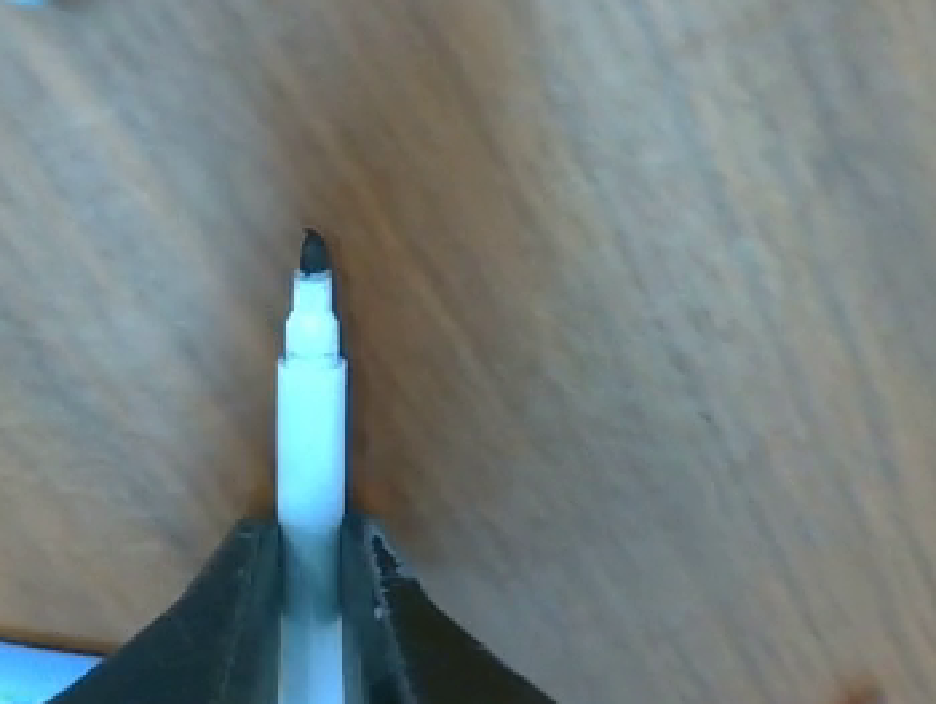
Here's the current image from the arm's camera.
What's the forward offset of the white pen located at 308,370 from the fingertips along the tool axis? Answer in a sentence. Answer: The white pen located at 308,370 lies ahead of the gripper tips, along the gripper axis, by 0.009m.
